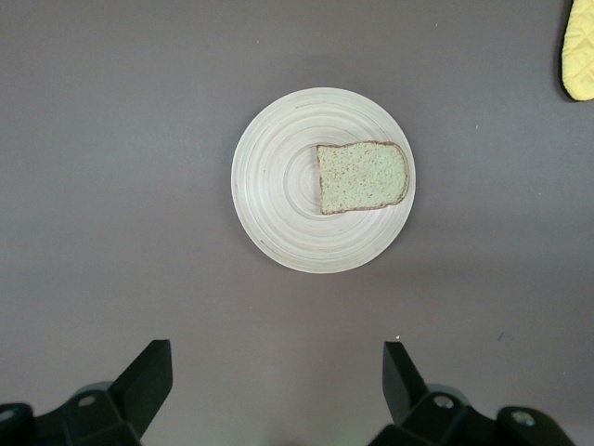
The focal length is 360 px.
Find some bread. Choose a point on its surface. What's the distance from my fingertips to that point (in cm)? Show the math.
Where the fingertips would meet: at (277, 363), depth ~ 16.4 cm
Bread: at (364, 176), depth ~ 58.4 cm
Forward = object depth - fingertip depth = 58.4 - 16.4 = 42.0 cm
Right of the fingertips ~ 11.5 cm
Down from the fingertips ~ -14.5 cm
Total distance = sqrt(forward**2 + right**2 + down**2) = sqrt(42.0**2 + 11.5**2 + (-14.5)**2) = 45.9 cm
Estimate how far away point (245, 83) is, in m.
0.610
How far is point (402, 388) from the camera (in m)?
0.122
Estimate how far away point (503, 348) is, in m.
0.657
